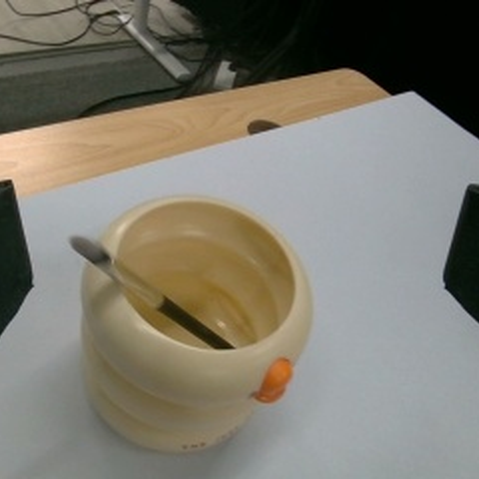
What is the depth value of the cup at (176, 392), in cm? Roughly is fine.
16 centimeters.
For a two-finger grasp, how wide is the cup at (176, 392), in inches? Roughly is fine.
4 inches.
